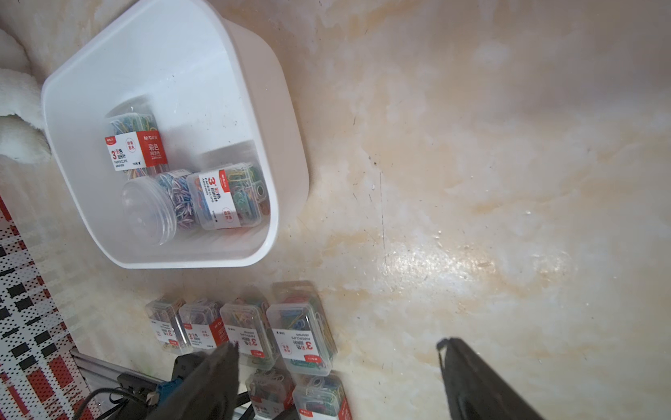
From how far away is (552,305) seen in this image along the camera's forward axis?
180mm

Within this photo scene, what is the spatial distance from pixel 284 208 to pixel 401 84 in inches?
4.29

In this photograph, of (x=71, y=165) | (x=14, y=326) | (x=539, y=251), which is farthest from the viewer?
(x=14, y=326)

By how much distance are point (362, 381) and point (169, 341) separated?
0.882 feet

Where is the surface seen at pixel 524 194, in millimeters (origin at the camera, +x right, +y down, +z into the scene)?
(118, -9, 169)

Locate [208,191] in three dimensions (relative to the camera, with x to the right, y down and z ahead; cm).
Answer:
(-11.3, -1.5, 24.3)

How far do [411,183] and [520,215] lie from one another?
71 millimetres

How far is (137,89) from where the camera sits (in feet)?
0.896

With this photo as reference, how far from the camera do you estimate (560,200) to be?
16.2 cm

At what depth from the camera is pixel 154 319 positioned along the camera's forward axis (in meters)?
0.365

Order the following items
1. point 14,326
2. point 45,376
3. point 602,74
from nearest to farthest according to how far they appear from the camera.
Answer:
point 602,74, point 14,326, point 45,376

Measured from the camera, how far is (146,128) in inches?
10.85

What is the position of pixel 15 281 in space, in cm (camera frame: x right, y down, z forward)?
(-67.1, 13.9, 57.3)

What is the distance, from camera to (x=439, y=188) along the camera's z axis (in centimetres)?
18.8

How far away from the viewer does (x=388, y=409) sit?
26.8cm

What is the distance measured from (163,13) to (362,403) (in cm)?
34.7

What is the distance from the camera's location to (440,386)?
0.235m

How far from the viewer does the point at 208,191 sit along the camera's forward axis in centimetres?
24.3

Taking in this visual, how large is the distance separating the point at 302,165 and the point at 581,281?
0.200 meters

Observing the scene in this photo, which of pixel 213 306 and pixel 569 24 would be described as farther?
pixel 213 306

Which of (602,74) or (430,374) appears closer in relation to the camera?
(602,74)

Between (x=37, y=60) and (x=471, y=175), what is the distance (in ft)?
1.712

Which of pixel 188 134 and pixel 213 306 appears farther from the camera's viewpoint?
pixel 213 306
